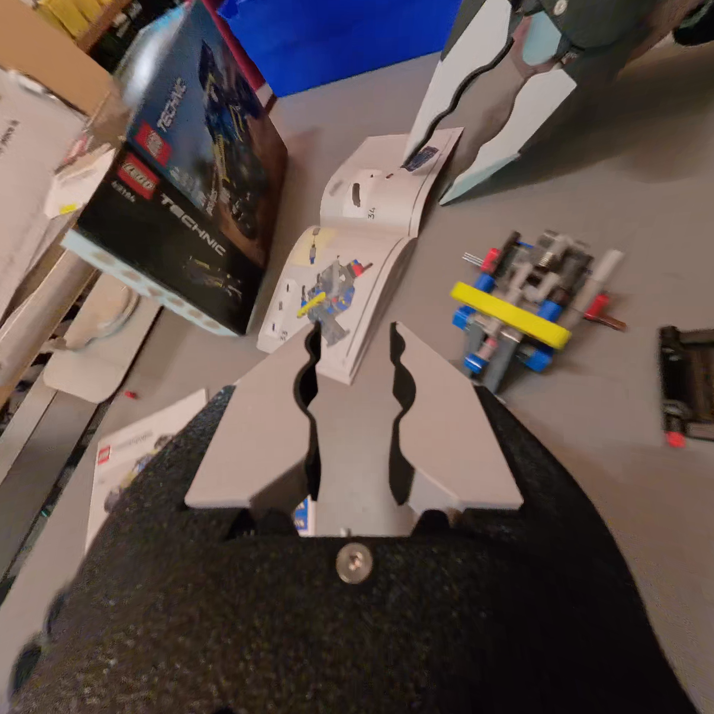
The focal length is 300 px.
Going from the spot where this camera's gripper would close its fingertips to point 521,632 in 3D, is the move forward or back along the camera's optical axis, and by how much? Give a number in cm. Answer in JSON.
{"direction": "back", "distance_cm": 11.0}

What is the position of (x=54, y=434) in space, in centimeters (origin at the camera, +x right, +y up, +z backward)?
(-33.9, -8.7, -33.5)

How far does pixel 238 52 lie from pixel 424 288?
505 millimetres

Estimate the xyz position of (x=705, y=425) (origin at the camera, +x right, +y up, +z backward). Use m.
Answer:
(0.165, -0.032, -0.142)

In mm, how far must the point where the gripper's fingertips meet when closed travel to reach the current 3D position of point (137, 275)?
157

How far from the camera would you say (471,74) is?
0.194 meters

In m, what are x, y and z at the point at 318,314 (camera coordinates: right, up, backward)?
(-0.032, 0.036, -0.248)

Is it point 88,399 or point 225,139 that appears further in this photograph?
point 88,399

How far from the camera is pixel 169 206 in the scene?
0.211m

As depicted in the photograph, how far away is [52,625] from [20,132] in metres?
0.373

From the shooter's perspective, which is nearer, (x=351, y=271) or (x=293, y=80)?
(x=351, y=271)

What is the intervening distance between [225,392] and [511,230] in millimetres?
229

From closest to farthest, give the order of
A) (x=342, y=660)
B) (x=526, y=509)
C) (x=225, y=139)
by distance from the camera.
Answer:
(x=342, y=660), (x=526, y=509), (x=225, y=139)

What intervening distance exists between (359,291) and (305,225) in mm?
129

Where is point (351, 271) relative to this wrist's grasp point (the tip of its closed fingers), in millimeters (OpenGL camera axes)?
(-4, 55, -92)

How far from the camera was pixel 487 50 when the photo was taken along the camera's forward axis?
0.605 feet

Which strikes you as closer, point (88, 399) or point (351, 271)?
point (351, 271)

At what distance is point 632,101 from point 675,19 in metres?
0.066

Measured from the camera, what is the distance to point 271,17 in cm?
35.1

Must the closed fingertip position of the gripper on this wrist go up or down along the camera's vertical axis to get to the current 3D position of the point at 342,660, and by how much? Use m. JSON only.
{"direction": "down", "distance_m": 0.055}

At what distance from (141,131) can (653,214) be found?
0.334 metres

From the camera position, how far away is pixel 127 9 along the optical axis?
4.364 ft

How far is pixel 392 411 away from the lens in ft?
0.674

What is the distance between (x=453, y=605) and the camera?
45mm

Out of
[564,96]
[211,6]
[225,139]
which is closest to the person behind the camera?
[564,96]

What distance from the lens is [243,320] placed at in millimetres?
279

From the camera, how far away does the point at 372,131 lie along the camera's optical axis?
0.333 metres
